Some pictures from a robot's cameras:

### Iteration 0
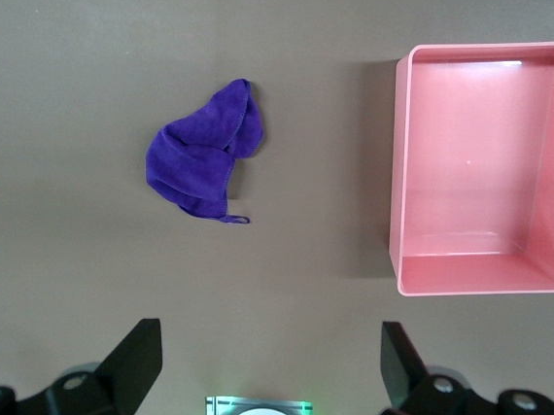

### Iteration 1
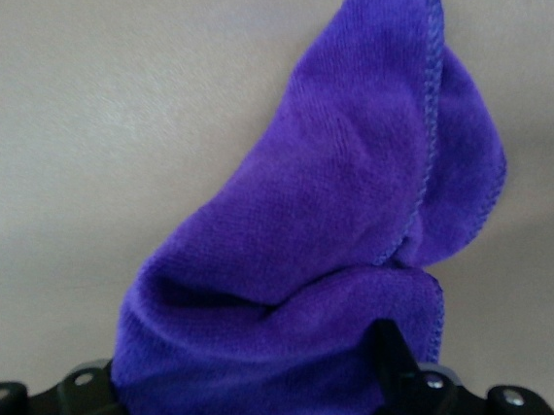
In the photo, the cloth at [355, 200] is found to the right of the gripper.
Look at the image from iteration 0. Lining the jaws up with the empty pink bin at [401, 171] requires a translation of 5.7 inches to the right and 1.9 inches up.
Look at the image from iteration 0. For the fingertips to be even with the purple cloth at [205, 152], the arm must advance 14.3 inches.
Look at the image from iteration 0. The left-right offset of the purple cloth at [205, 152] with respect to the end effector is 4.5 inches to the left.
